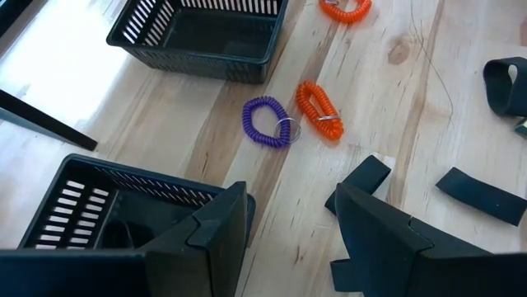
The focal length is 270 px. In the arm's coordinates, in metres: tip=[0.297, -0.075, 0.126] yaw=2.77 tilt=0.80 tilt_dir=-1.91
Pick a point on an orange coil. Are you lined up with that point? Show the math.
Orange coil: at (330, 127)
Spot straight below the gripper: (283, 238)
Gap right in the picture ≈ 0.042 m
Gap up in the picture ≈ 0.087 m
Picture right, in the arm's axes = (cos(yaw), sin(yaw)) = (cos(2.77), sin(2.77)) = (-0.932, 0.363)
Picture up, in the arm's axes = (-sin(yaw), cos(yaw)) = (-0.363, -0.932)
Move = gap right * picture right + gap up * picture up = 0.042 * (-0.932, 0.363) + 0.087 * (-0.363, -0.932) = (-0.071, -0.066) m
New position = tip + move = (0.297, -0.075) + (-0.071, -0.066) = (0.226, -0.141) m
Length of the move = sqrt((-0.071)^2 + (-0.066)^2) = 0.097 m
Lined up (within 0.02 m)? 0.097 >= 0.02, so no
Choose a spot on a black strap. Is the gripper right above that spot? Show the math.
Black strap: at (496, 202)
Spot straight below the gripper: (283, 238)
Gap right in the picture ≈ 0.151 m
Gap up in the picture ≈ 0.018 m
Picture right, in the arm's axes = (cos(yaw), sin(yaw)) = (cos(2.77), sin(2.77)) = (-0.932, 0.363)
Picture up, in the arm's axes = (-sin(yaw), cos(yaw)) = (-0.363, -0.932)
Move = gap right * picture right + gap up * picture up = 0.151 * (-0.932, 0.363) + 0.018 * (-0.363, -0.932) = (-0.147, 0.038) m
New position = tip + move = (0.297, -0.075) + (-0.147, 0.038) = (0.150, -0.037) m
Length of the move = sqrt((-0.147)^2 + 0.038^2) = 0.152 m
Lined up (within 0.02 m)? 0.152 >= 0.02, so no
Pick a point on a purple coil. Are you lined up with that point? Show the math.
Purple coil: at (262, 101)
Spot straight below the gripper: (283, 238)
Gap right in the picture ≈ -0.016 m
Gap up in the picture ≈ 0.121 m
Picture right, in the arm's axes = (cos(yaw), sin(yaw)) = (cos(2.77), sin(2.77)) = (-0.932, 0.363)
Picture up, in the arm's axes = (-sin(yaw), cos(yaw)) = (-0.363, -0.932)
Move = gap right * picture right + gap up * picture up = -0.016 * (-0.932, 0.363) + 0.121 * (-0.363, -0.932) = (-0.029, -0.119) m
New position = tip + move = (0.297, -0.075) + (-0.029, -0.119) = (0.268, -0.194) m
Length of the move = sqrt((-0.029)^2 + (-0.119)^2) = 0.122 m
Lined up (within 0.02 m)? 0.122 >= 0.02, so no
